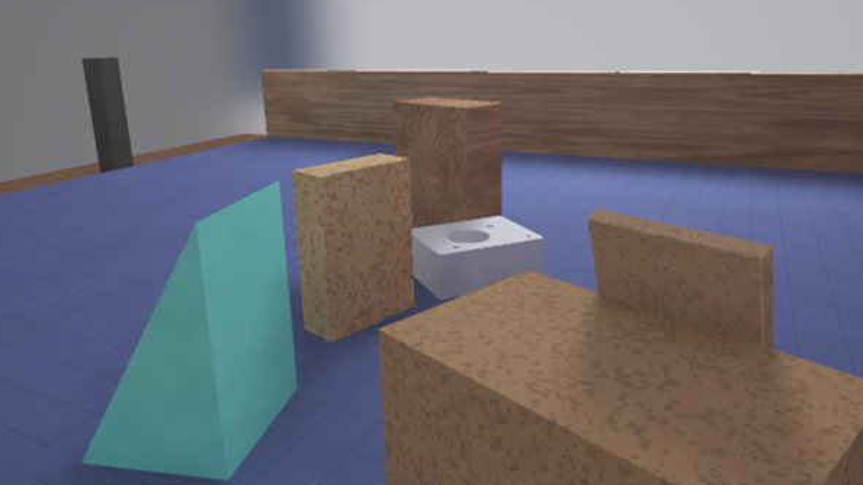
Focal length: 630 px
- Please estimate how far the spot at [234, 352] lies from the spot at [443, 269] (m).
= 0.209
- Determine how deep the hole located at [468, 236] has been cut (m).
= 0.008
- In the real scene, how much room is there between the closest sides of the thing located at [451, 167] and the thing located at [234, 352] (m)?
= 0.241
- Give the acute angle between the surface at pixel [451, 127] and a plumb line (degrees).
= 0
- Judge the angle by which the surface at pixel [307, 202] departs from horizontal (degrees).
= 90
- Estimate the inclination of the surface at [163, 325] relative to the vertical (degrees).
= 0
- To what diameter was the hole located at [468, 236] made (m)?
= 0.036
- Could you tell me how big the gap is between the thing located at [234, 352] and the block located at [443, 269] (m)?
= 0.147
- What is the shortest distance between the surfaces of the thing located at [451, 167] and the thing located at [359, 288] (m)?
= 0.108
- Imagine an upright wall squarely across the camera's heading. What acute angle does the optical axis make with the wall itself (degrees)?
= 72
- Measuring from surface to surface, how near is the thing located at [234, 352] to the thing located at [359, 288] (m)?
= 0.055
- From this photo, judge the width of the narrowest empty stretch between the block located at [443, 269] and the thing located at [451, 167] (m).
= 0.006
